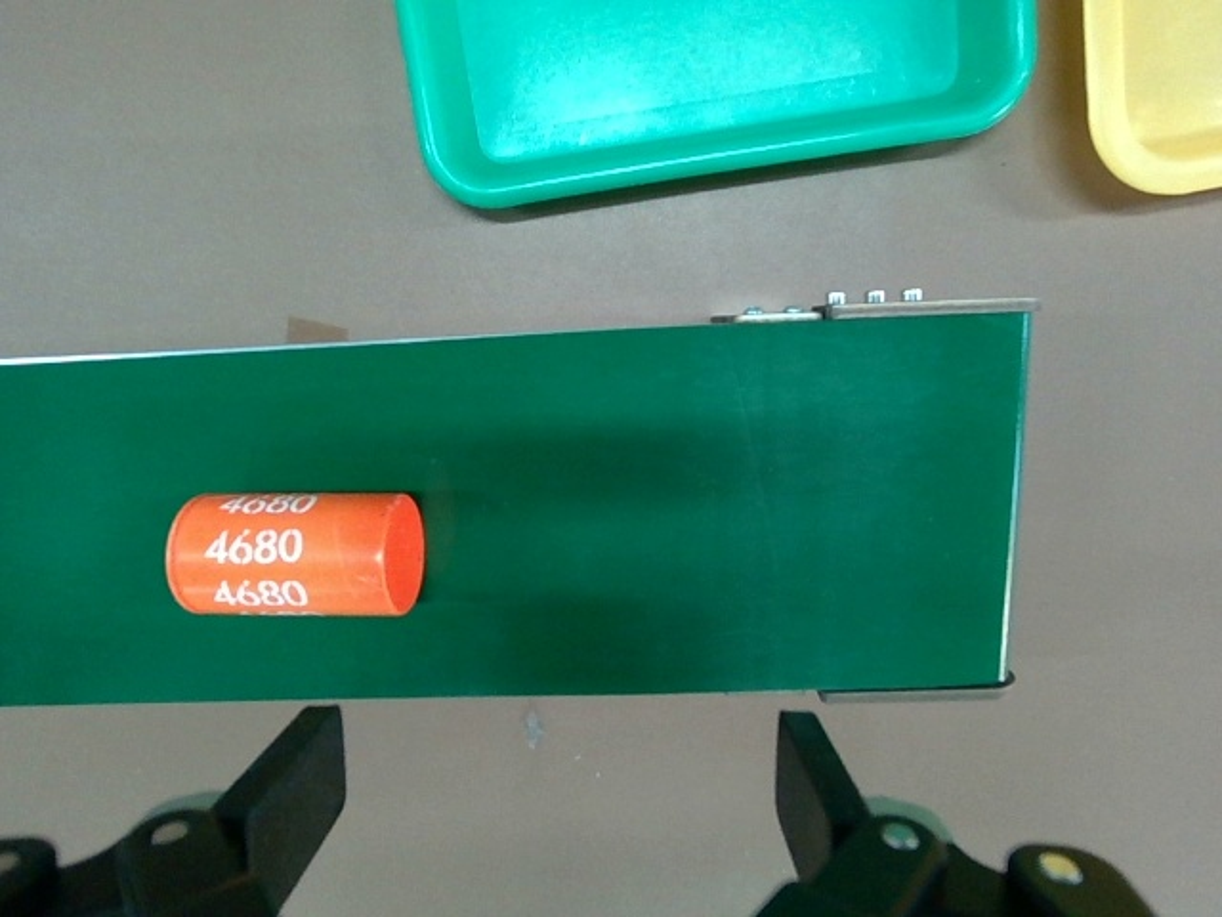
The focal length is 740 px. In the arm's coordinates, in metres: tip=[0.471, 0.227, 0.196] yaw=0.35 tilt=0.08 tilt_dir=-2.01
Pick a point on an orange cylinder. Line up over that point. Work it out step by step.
Orange cylinder: at (296, 556)
Spot straight below the gripper: (603, 554)
Gap right in the image: about -0.109 m
Gap up in the image: about 0.008 m
Image right, in the arm's axes = (cos(yaw), sin(yaw)) = (cos(0.35), sin(0.35)) = (0.939, 0.343)
Image up, in the arm's axes = (-sin(yaw), cos(yaw)) = (-0.343, 0.939)
Move = gap right * image right + gap up * image up = -0.109 * (0.939, 0.343) + 0.008 * (-0.343, 0.939) = (-0.105, -0.030) m
Goal = tip + move = (0.471, 0.227) + (-0.105, -0.030) = (0.366, 0.197) m
Distance to move = sqrt((-0.105)^2 + (-0.030)^2) = 0.109 m
Lined up before moving (within 0.02 m)? 0.109 >= 0.02, so no
